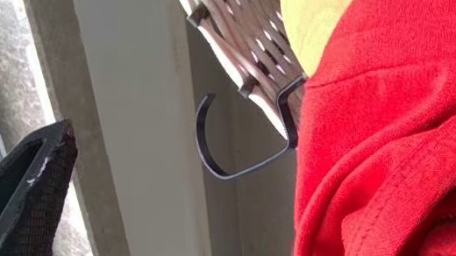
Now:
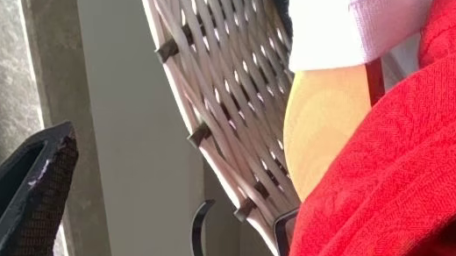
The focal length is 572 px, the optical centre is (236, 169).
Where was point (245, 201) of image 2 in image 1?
[246, 78]
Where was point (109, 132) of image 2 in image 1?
[100, 61]
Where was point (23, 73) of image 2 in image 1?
[10, 1]
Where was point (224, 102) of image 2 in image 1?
out of view
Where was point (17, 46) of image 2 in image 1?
out of view
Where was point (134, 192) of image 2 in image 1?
[130, 123]
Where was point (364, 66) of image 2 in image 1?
out of view
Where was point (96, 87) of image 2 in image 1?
[82, 14]
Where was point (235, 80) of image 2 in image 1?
out of view
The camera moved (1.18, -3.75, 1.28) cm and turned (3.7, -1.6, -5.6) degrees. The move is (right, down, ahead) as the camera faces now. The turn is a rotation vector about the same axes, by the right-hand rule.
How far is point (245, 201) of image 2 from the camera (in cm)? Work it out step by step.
Same point in image 1: (246, 78)
Lens distortion: small
With the camera's turn undone = (246, 78) rotated by (-3.7, 1.6, 5.6) degrees = (269, 118)
Shift in y = 118 - 201 = -83 px
Pixels from centre = 118 - 169 = -51 px
Depth = (focal length * move down - pixels from centre * move ahead) / shift = (572 * (-3.75) - (-51) * 1.28) / (-83) = (-2145 - (-65.28)) / (-83) = -2079.72 / (-83) = 25.1 cm
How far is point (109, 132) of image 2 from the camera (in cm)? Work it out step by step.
Same point in image 1: (100, 61)
Lens distortion: small
With the camera's turn undone = (100, 61) rotated by (-3.7, 1.6, 5.6) degrees = (127, 88)
Shift in y = 88 - 132 = -44 px
Pixels from centre = 88 - 169 = -81 px
Depth = (focal length * move down - pixels from centre * move ahead) / shift = (572 * (-3.75) - (-81) * 1.28) / (-44) = (-2145 - (-103.68)) / (-44) = -2041.32 / (-44) = 46.4 cm
